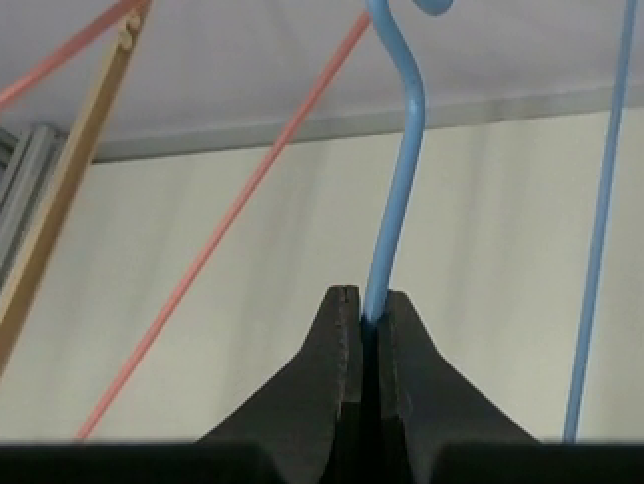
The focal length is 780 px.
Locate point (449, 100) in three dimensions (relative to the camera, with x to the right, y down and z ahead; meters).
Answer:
(0.115, -0.128, 0.693)

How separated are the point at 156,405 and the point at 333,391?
629 millimetres

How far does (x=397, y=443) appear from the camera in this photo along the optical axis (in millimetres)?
79

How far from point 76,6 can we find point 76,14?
0.010 meters

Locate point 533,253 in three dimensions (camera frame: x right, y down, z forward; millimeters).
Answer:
(163, 9, 593)

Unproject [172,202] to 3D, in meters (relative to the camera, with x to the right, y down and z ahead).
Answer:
(-0.149, -0.041, 0.800)

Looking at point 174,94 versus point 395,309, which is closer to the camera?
point 395,309

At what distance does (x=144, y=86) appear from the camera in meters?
0.777

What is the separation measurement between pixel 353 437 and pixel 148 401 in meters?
0.645

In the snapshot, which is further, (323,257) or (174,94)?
(174,94)

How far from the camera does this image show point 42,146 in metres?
0.890

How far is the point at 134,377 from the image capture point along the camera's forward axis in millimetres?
720

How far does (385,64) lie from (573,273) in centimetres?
24.1

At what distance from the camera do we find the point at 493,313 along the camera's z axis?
0.587 metres

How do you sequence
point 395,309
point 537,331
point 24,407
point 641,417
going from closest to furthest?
point 395,309 → point 641,417 → point 537,331 → point 24,407

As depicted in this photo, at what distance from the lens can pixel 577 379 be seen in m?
0.531

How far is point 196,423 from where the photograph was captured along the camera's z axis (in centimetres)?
66.8

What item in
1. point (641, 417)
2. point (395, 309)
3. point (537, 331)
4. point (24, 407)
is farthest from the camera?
point (24, 407)

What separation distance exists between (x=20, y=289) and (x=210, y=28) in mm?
375

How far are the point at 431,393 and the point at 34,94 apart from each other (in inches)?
32.64

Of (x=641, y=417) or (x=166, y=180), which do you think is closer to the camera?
(x=641, y=417)

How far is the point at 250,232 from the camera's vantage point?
0.734 m

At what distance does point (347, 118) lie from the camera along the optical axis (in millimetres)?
742
